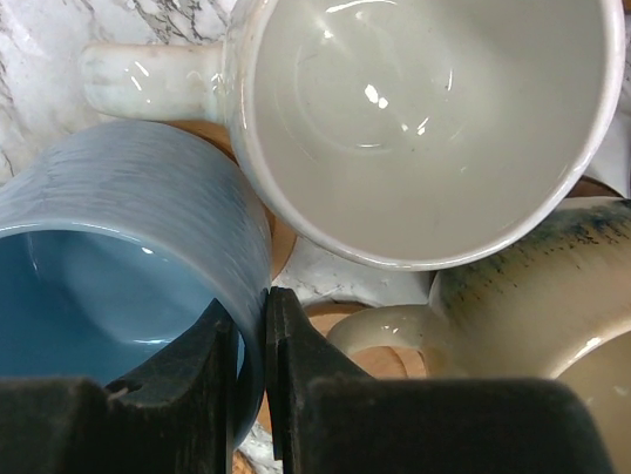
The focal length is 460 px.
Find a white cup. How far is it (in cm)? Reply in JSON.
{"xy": [413, 103], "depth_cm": 16.7}
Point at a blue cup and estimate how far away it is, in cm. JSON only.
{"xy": [99, 256], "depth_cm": 18.4}
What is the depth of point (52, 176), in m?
0.118
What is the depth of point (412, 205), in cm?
12.9
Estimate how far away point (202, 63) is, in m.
0.104
